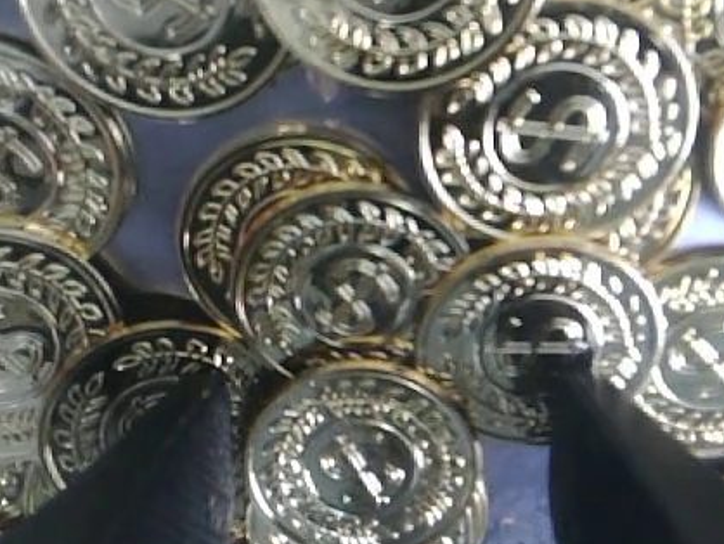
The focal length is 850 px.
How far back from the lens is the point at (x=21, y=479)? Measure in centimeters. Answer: 13.0 cm
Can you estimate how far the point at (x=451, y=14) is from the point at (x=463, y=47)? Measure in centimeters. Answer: 0.4 cm
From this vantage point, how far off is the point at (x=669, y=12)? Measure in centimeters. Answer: 9.9 cm
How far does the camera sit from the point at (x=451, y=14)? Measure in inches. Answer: 3.9 in
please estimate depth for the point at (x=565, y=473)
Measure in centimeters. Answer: 11.3 cm
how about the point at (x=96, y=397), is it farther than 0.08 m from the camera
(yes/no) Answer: yes
